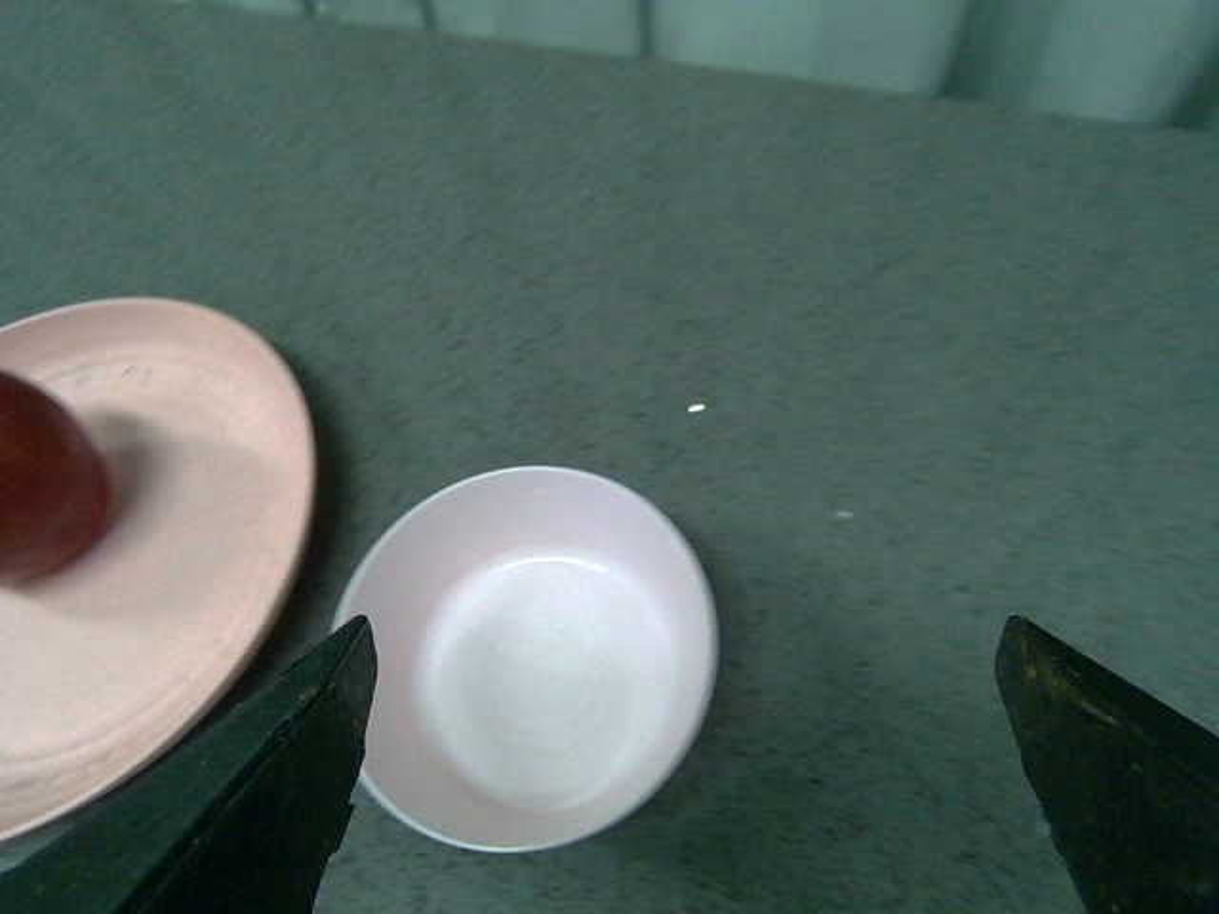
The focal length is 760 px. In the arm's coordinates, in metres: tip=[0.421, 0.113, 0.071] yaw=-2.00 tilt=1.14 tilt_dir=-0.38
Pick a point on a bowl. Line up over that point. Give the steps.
Bowl: at (538, 654)
Where the gripper would land: (693, 847)
Error right in the image: about -0.052 m
Error up in the image: about 0.063 m
Image right, in the arm's axes = (cos(yaw), sin(yaw)) = (cos(-2.00), sin(-2.00)) = (-0.416, -0.909)
Image up, in the arm's axes = (-sin(yaw), cos(yaw)) = (0.909, -0.416)
Move = error right * image right + error up * image up = -0.052 * (-0.416, -0.909) + 0.063 * (0.909, -0.416) = (0.079, 0.021) m
New position = tip + move = (0.421, 0.113) + (0.079, 0.021) = (0.500, 0.134) m
Length of the move = sqrt(0.079^2 + 0.021^2) = 0.082 m
Lined up already (within 0.02 m)? 0.082 >= 0.02, so no
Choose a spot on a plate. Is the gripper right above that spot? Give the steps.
Plate: at (170, 551)
Where the gripper would land: (693, 847)
Error right in the image: about -0.207 m
Error up in the image: about 0.110 m
Image right, in the arm's axes = (cos(yaw), sin(yaw)) = (cos(-2.00), sin(-2.00)) = (-0.416, -0.909)
Image up, in the arm's axes = (-sin(yaw), cos(yaw)) = (0.909, -0.416)
Move = error right * image right + error up * image up = -0.207 * (-0.416, -0.909) + 0.110 * (0.909, -0.416) = (0.186, 0.142) m
New position = tip + move = (0.421, 0.113) + (0.186, 0.142) = (0.607, 0.255) m
Length of the move = sqrt(0.186^2 + 0.142^2) = 0.234 m
Lined up (within 0.02 m)? 0.234 >= 0.02, so no
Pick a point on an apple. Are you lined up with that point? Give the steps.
Apple: at (44, 476)
Where the gripper would land: (693, 847)
Error right in the image: about -0.229 m
Error up in the image: about 0.115 m
Image right, in the arm's axes = (cos(yaw), sin(yaw)) = (cos(-2.00), sin(-2.00)) = (-0.416, -0.909)
Image up, in the arm's axes = (-sin(yaw), cos(yaw)) = (0.909, -0.416)
Move = error right * image right + error up * image up = -0.229 * (-0.416, -0.909) + 0.115 * (0.909, -0.416) = (0.200, 0.160) m
New position = tip + move = (0.421, 0.113) + (0.200, 0.160) = (0.621, 0.273) m
Length of the move = sqrt(0.200^2 + 0.160^2) = 0.256 m
Lined up (within 0.02 m)? 0.256 >= 0.02, so no
